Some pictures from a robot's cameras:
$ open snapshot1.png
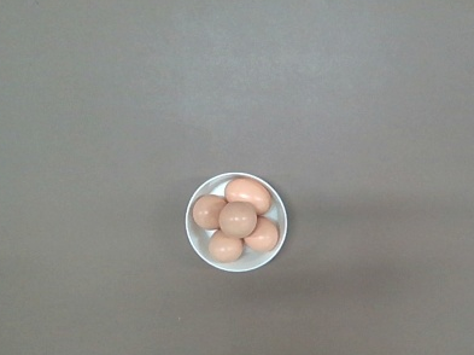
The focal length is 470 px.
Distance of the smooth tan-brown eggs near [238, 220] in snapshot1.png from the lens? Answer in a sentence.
The camera is 529 mm from the smooth tan-brown eggs near [238, 220] in snapshot1.png.
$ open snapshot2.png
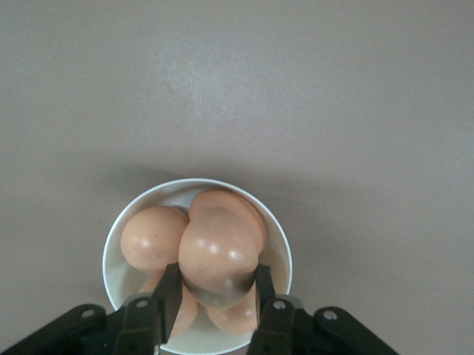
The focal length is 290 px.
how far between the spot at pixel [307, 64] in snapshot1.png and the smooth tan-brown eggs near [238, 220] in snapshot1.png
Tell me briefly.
Around 204 mm, point to point.
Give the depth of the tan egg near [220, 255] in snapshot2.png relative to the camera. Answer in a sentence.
It's about 139 mm away.
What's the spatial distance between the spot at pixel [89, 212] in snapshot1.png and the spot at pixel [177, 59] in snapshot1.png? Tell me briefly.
Around 222 mm, point to point.
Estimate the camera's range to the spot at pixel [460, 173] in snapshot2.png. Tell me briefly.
Approximately 218 mm.
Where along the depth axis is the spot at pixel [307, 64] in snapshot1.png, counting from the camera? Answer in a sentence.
The depth is 567 mm.
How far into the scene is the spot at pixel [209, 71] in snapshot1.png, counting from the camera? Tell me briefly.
About 582 mm.
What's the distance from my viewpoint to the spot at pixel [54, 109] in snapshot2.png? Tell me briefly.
Somewhere near 209 mm.
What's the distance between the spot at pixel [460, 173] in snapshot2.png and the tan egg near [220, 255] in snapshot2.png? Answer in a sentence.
I'd say 201 mm.
